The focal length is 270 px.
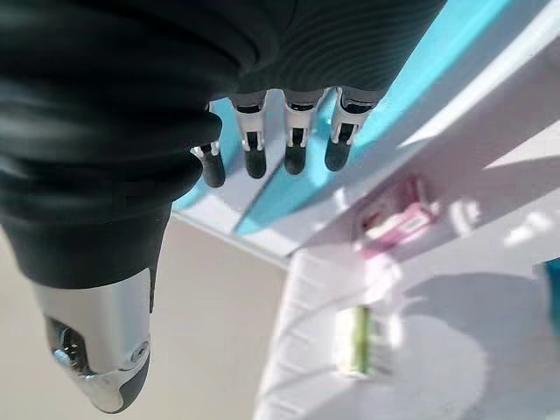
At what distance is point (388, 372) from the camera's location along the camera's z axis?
25.4cm

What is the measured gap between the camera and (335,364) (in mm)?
269

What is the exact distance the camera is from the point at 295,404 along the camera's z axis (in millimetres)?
242

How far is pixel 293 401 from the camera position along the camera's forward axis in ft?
0.798

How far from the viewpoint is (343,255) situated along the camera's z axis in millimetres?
331
